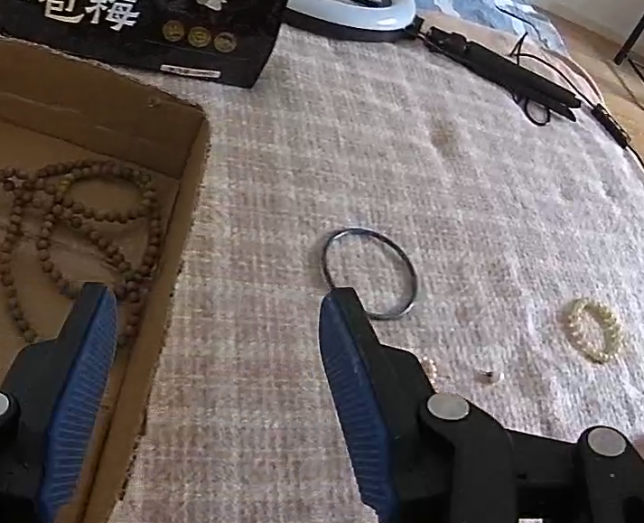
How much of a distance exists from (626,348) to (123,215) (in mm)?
417

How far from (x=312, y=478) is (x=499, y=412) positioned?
138 mm

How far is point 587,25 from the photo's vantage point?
200.2 cm

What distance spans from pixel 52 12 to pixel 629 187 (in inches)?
24.70

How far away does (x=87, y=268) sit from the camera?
0.918 feet

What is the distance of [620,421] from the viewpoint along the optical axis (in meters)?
0.384

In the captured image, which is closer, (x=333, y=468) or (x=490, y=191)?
(x=333, y=468)

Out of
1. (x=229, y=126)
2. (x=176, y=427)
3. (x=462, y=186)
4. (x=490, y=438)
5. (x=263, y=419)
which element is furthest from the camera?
(x=462, y=186)

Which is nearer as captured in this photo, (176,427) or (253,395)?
(176,427)

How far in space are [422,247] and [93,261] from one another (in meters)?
0.229

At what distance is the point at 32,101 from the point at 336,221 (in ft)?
0.708

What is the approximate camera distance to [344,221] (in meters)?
0.385

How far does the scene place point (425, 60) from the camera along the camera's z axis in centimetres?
56.7

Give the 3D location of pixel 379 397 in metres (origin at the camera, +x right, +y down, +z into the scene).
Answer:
(0.010, 0.022, 0.089)

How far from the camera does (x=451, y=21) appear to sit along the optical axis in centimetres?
65.0

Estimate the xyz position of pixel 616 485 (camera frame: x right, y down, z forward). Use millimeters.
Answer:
(44, 34, 69)

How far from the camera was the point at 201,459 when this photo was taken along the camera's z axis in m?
0.261

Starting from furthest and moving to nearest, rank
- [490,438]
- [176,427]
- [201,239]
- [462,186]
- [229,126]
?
[462,186]
[229,126]
[201,239]
[176,427]
[490,438]

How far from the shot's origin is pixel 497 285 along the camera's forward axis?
16.12 inches

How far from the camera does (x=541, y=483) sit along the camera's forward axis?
0.076 meters

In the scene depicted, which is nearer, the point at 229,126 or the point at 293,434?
the point at 293,434

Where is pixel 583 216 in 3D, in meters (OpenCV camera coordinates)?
(0.262, -0.034, 0.513)

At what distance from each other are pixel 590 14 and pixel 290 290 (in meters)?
2.217
